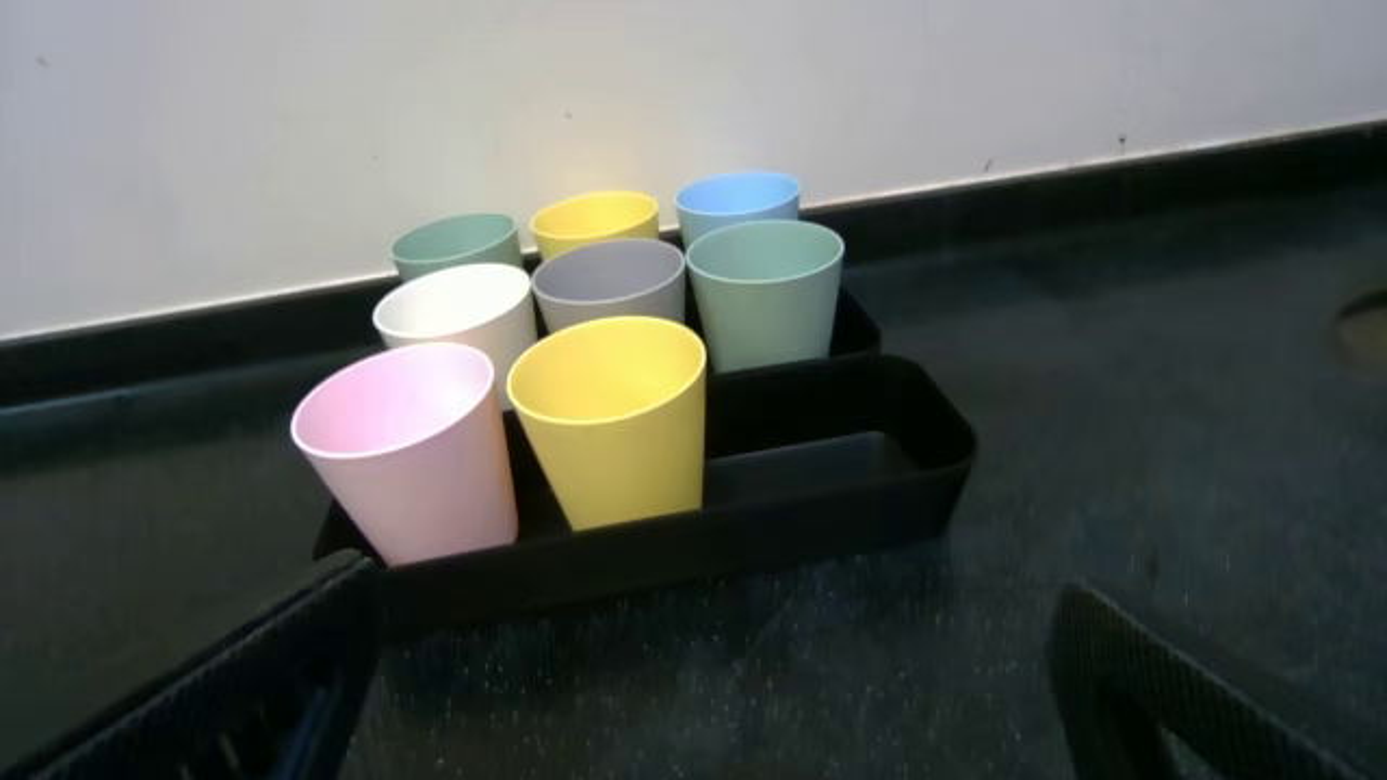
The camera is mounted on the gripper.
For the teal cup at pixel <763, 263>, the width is 0.065 m.
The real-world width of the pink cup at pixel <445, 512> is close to 0.065 m.
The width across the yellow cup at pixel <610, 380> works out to 0.062 m.
